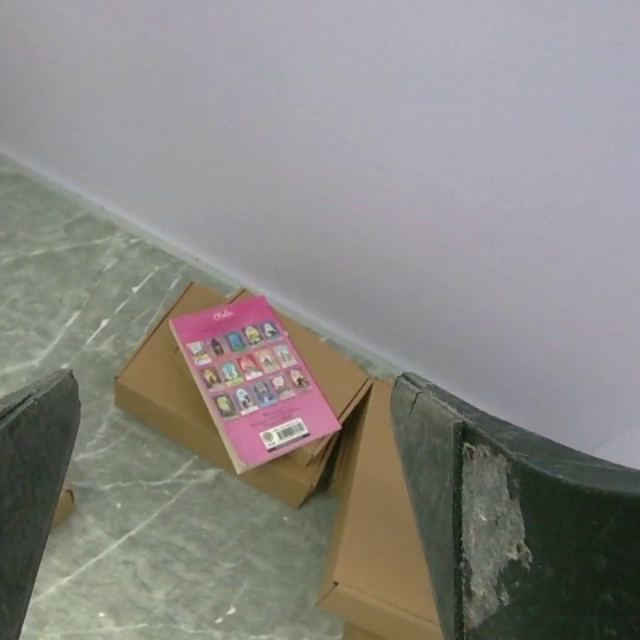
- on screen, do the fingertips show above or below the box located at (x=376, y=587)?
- above
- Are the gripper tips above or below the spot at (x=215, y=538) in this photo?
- above
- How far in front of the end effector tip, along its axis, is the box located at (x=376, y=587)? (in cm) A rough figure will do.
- 3 cm
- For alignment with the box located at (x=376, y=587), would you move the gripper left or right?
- right
